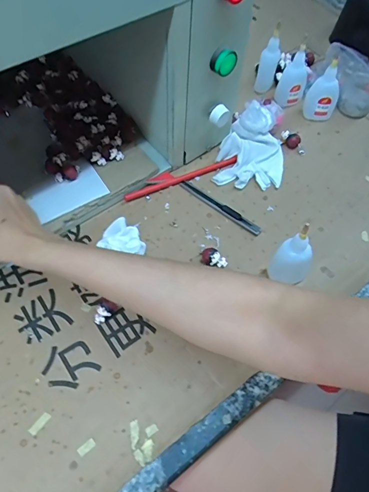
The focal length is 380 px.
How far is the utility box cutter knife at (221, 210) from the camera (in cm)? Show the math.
Edge pixels: (182, 182), (260, 233)
Physical span across the view ≈ 11.9 cm
Span in the image = √((260 − 182)² + (233 − 182)²) = 93 px
Distance from the camera = focal length × physical span / span in the image = 380 × 11.9 / 93 = 48.6 cm
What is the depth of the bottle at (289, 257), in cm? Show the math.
Edge pixels: (307, 222), (276, 281)
Physical span across the view ≈ 7.0 cm
Span in the image = √((307 − 276)² + (281 − 222)²) = 67 px
Distance from the camera = focal length × physical span / span in the image = 380 × 7.0 / 67 = 39.7 cm
